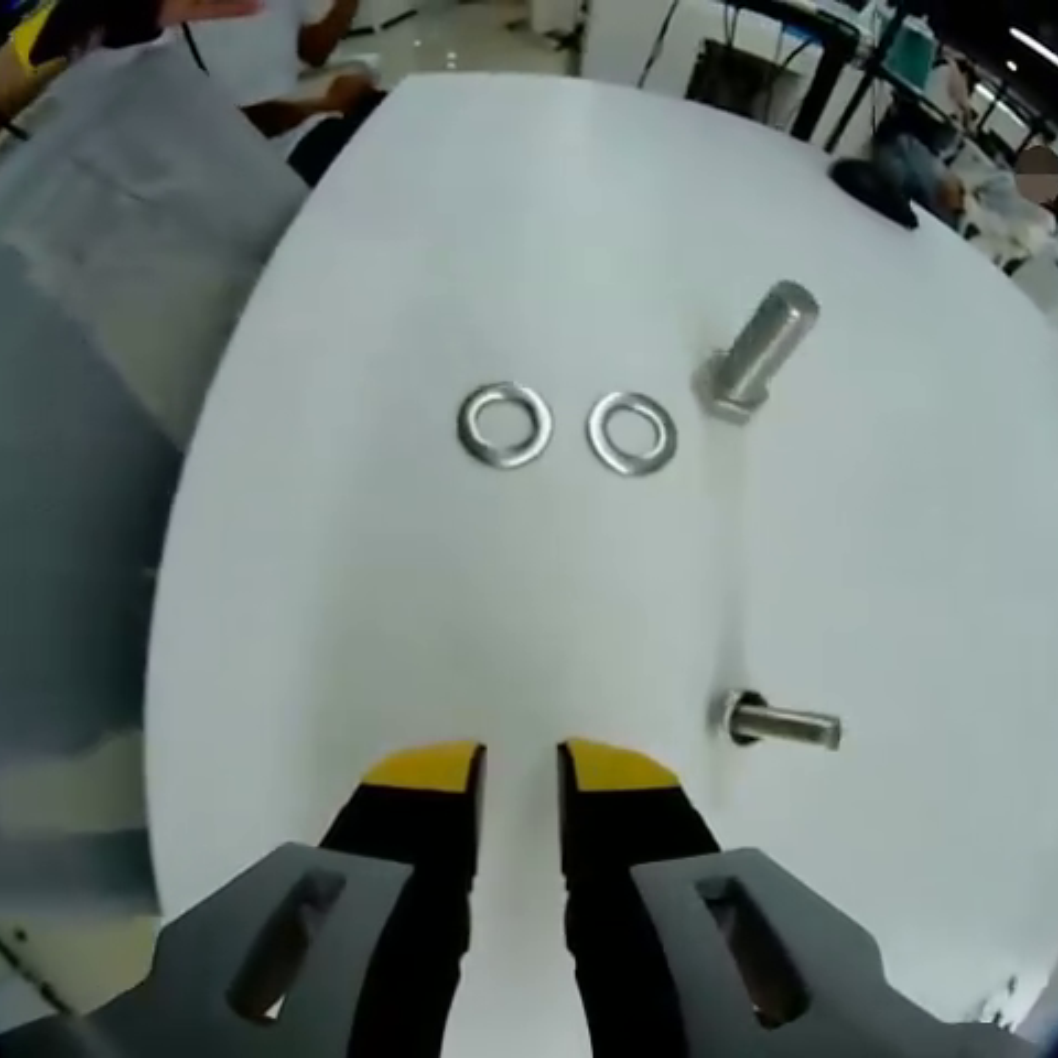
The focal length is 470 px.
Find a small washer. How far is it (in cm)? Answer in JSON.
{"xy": [503, 457], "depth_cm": 16.9}
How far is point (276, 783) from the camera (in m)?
0.138
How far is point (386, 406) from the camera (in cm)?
17.5
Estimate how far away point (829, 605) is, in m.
0.156
